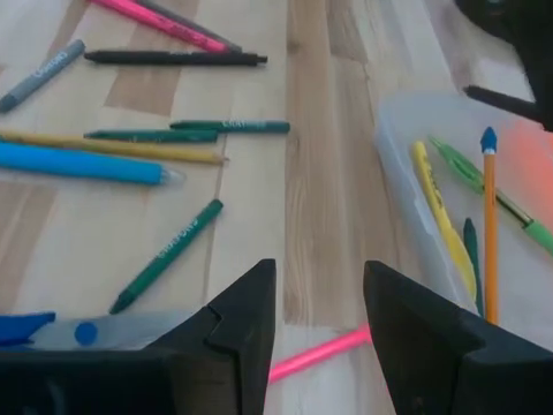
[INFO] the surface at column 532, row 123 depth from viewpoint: 11.7 in
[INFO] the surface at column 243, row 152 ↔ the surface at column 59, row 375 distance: 9.6 in
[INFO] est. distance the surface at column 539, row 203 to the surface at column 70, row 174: 13.4 in
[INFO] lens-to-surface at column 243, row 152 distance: 10.7 in
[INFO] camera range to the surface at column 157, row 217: 9.1 in
